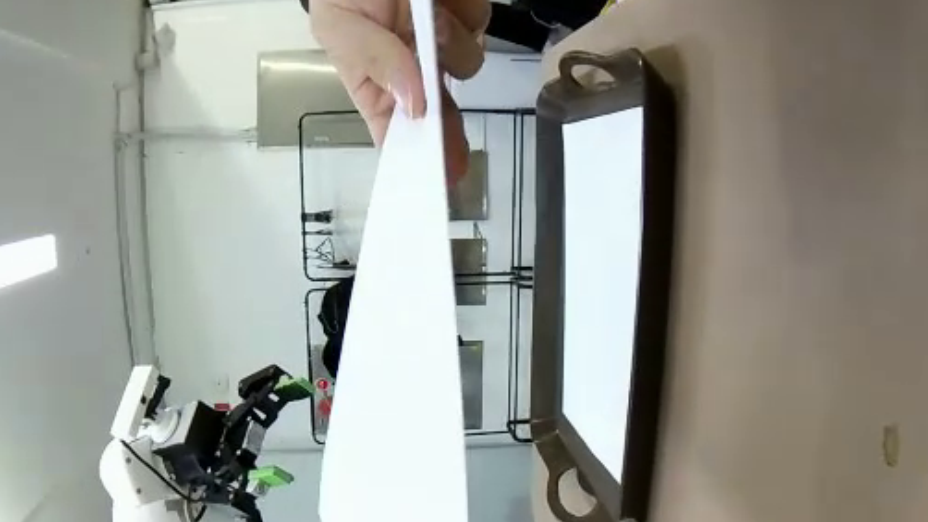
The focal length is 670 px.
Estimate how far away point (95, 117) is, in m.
3.349
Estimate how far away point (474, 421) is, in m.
4.729
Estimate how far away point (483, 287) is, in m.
4.436
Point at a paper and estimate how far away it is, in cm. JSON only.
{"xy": [601, 149], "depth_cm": 53.7}
